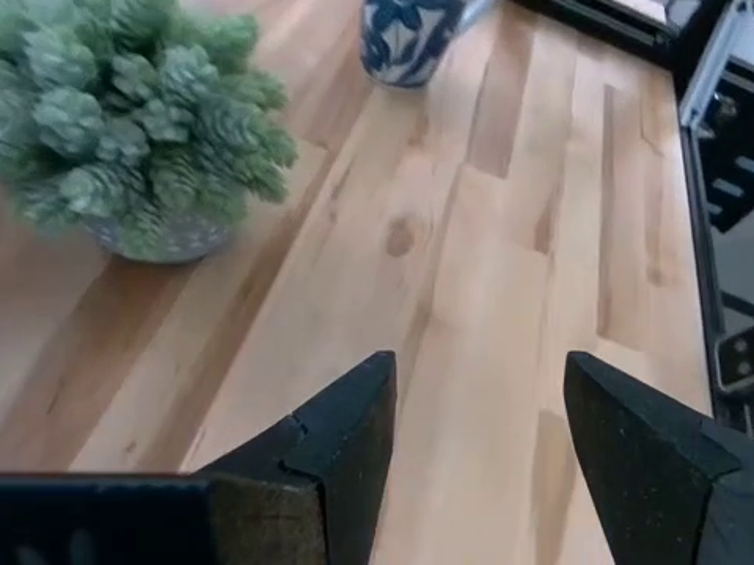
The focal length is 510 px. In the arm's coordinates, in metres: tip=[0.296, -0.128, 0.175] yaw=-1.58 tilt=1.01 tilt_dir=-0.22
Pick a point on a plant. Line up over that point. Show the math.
Plant: at (63, 131)
Spot straight below the gripper: (348, 534)
Error right in the picture ~ -0.138 m
Error up in the picture ~ 0.107 m
Picture right, in the arm's axes = (cos(yaw), sin(yaw)) = (cos(-1.58), sin(-1.58)) = (-0.009, -1.000)
Picture up, in the arm's axes = (-sin(yaw), cos(yaw)) = (1.000, -0.009)
Move = error right * picture right + error up * picture up = -0.138 * (-0.009, -1.000) + 0.107 * (1.000, -0.009) = (0.108, 0.137) m
New position = tip + move = (0.296, -0.128) + (0.108, 0.137) = (0.404, 0.009) m
Length of the move = sqrt(0.108**2 + 0.137**2) = 0.174 m
Lined up already (within 0.02 m)? 0.174 >= 0.02, so no
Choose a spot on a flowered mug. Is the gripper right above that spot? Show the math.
Flowered mug: at (412, 29)
Spot straight below the gripper: (348, 534)
Error right in the picture ~ -0.001 m
Error up in the picture ~ 0.344 m
Picture right, in the arm's axes = (cos(yaw), sin(yaw)) = (cos(-1.58), sin(-1.58)) = (-0.009, -1.000)
Picture up, in the arm's axes = (-sin(yaw), cos(yaw)) = (1.000, -0.009)
Move = error right * picture right + error up * picture up = -0.001 * (-0.009, -1.000) + 0.344 * (1.000, -0.009) = (0.344, -0.002) m
New position = tip + move = (0.296, -0.128) + (0.344, -0.002) = (0.640, -0.130) m
Length of the move = sqrt(0.344**2 + (-0.002)**2) = 0.344 m
Lined up (within 0.02 m)? 0.344 >= 0.02, so no
